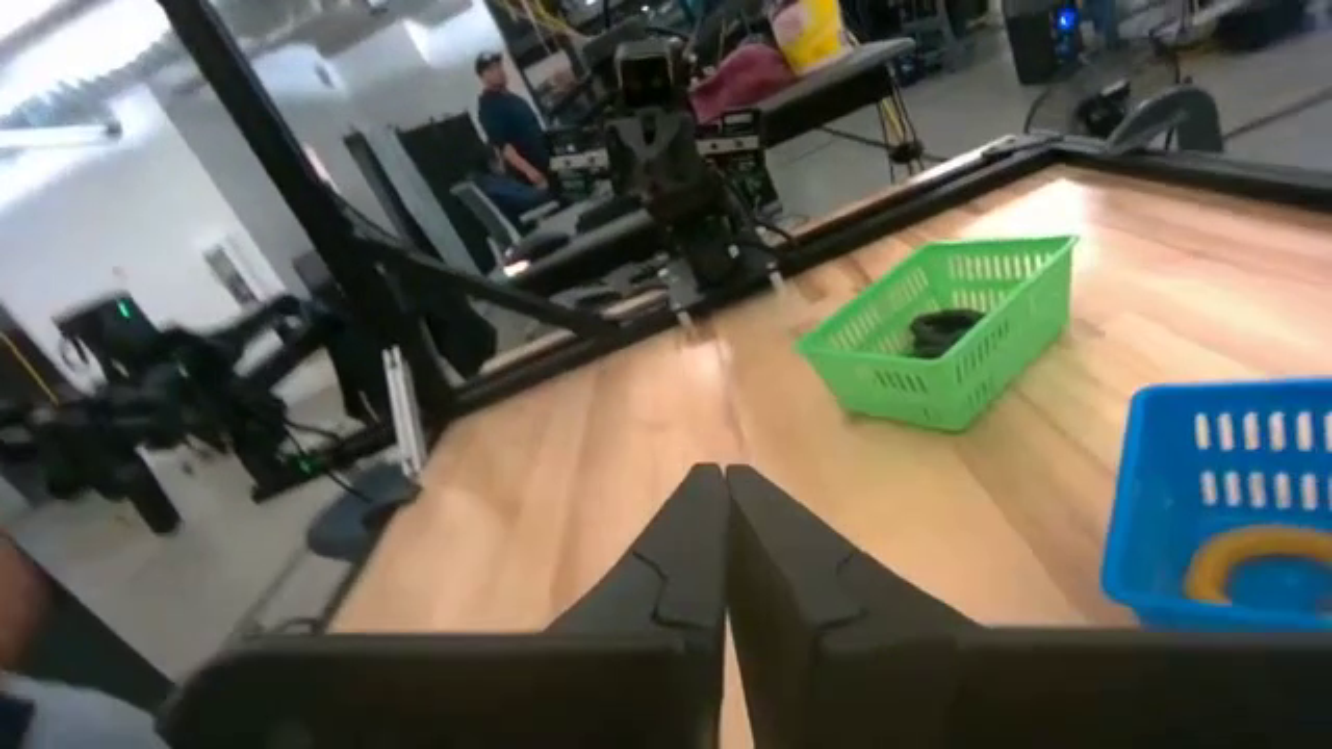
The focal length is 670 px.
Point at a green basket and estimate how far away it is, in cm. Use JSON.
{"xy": [954, 392], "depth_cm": 36.5}
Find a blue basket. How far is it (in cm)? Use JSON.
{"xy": [1228, 444], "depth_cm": 25.5}
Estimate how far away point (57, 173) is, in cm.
439.3
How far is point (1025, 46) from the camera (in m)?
4.42
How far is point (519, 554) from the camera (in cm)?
47.6
